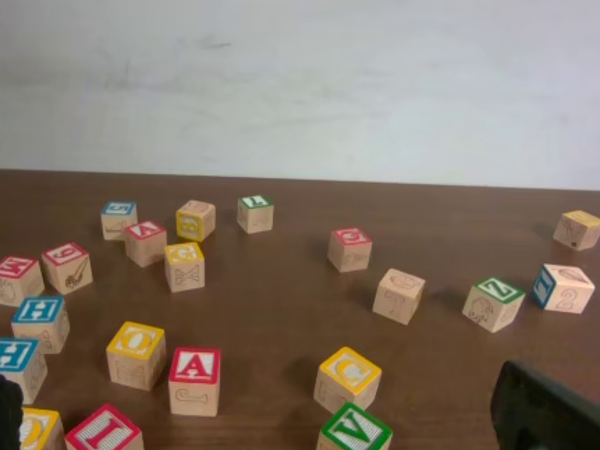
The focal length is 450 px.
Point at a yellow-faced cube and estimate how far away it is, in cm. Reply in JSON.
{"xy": [348, 375], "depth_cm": 28.6}
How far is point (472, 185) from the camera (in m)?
0.633
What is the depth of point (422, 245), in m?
0.488
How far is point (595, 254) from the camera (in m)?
0.483
